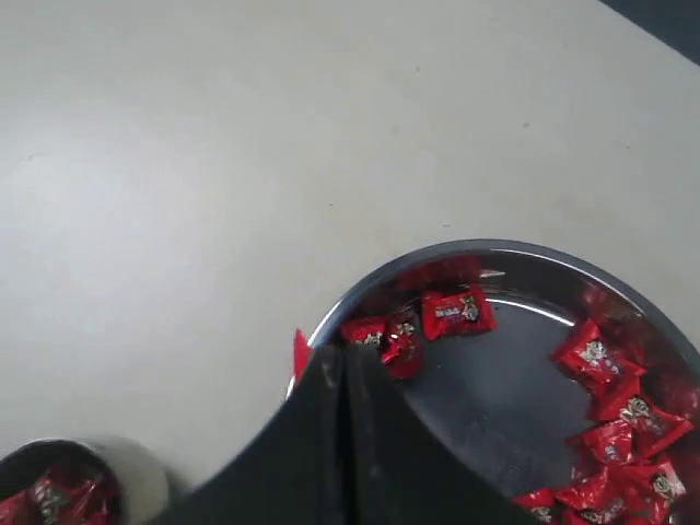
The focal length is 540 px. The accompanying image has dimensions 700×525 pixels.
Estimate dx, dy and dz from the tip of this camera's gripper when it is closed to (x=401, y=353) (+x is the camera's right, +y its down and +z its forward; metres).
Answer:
(0.030, 0.031, 0.179)

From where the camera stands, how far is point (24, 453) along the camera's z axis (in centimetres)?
22.7

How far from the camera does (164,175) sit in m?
0.358

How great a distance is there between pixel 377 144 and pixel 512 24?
0.155m

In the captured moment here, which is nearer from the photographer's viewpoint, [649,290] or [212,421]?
[212,421]

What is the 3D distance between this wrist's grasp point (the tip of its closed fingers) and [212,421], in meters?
0.209

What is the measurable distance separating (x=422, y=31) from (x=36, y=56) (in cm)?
28.3

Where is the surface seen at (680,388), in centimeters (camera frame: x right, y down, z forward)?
(18.1, 8.1, 29.6)

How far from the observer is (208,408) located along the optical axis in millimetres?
305

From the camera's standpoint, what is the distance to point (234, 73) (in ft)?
1.288

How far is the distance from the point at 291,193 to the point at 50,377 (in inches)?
6.96

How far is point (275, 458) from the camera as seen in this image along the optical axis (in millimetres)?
73

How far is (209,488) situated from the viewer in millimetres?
66

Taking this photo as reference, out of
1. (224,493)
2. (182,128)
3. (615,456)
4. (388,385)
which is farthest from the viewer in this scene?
(182,128)

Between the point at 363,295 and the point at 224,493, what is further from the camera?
the point at 363,295

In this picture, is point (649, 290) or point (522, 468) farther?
point (649, 290)

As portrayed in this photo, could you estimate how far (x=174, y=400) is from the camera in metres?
0.305

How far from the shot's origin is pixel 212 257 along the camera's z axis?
33.8 centimetres

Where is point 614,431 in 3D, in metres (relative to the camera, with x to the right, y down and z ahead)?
(0.144, 0.103, 0.295)

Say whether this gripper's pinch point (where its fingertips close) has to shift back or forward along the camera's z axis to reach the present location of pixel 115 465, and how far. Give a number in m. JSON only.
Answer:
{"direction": "forward", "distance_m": 0.103}

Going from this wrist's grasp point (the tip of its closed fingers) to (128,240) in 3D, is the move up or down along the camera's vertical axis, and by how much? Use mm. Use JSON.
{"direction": "up", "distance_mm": 32}

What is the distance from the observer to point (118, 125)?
14.58 inches

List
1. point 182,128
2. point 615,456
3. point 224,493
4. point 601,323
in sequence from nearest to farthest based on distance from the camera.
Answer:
point 224,493
point 615,456
point 601,323
point 182,128

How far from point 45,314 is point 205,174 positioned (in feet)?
0.415

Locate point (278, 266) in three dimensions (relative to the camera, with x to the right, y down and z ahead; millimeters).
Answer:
(-44, 16, 339)

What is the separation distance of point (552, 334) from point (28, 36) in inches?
16.39

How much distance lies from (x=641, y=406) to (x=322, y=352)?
0.840 feet
